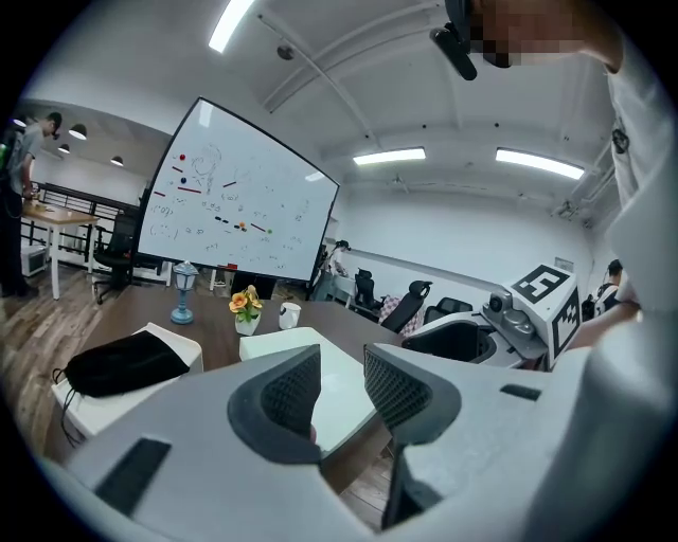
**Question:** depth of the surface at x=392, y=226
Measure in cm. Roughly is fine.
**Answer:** I'd estimate 347 centimetres.

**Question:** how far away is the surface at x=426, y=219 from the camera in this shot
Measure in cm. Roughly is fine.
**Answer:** Depth: 303 centimetres.

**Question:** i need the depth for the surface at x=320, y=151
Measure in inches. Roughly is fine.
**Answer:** 126 inches, roughly.

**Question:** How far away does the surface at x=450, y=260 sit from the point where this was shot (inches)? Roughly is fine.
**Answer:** Estimated at 106 inches.

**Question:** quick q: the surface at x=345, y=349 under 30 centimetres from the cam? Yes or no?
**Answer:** no

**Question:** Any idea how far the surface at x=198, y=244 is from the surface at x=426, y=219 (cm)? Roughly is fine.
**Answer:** Just about 355 centimetres.

